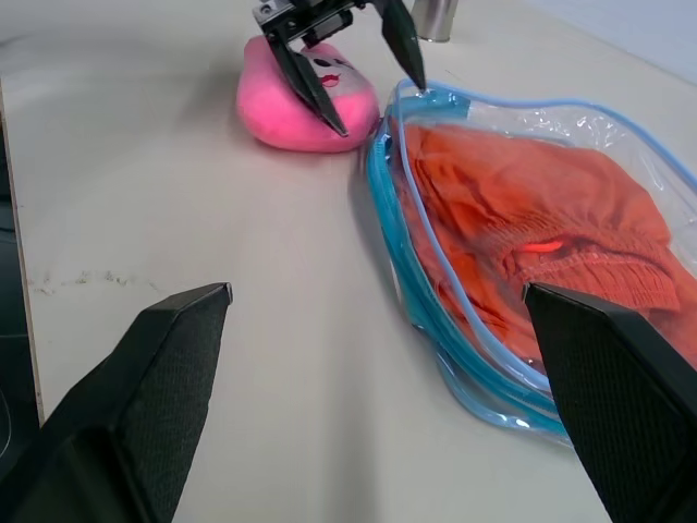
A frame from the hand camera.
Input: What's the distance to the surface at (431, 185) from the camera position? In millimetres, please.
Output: 250mm.
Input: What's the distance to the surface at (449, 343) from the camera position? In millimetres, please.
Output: 191mm.
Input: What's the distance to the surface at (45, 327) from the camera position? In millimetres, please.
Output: 182mm.
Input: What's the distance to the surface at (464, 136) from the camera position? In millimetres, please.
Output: 293mm.
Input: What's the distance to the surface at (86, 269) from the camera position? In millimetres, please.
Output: 207mm.
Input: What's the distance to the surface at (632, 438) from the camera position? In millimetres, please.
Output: 64mm.
